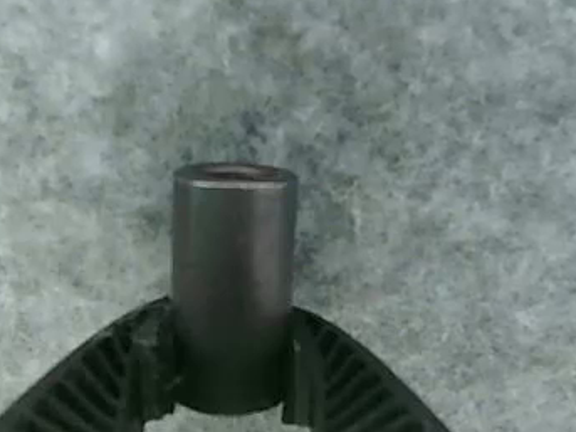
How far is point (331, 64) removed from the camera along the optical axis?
0.394 feet

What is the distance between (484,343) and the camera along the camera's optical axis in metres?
0.133

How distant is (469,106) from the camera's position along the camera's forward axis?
0.402ft

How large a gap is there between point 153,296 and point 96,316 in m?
0.011

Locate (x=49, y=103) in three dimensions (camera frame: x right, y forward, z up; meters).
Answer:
(-0.038, 0.121, 0.018)

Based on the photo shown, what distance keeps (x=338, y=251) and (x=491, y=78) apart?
0.037m

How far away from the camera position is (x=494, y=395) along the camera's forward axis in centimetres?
13.6

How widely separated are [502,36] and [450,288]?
0.042 metres

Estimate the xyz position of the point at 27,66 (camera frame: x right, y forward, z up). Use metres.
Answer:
(-0.041, 0.119, 0.024)

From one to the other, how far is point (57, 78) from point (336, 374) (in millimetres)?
63

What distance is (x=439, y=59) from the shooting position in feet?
0.395

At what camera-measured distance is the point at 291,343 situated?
117 millimetres

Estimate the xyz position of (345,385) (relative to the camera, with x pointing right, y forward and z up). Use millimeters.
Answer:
(8, 106, -23)

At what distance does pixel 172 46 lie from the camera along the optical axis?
0.119 metres

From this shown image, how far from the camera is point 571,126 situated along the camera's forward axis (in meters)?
0.124

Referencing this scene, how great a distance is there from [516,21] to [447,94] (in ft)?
0.049

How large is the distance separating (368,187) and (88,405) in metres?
0.056

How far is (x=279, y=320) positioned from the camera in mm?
116
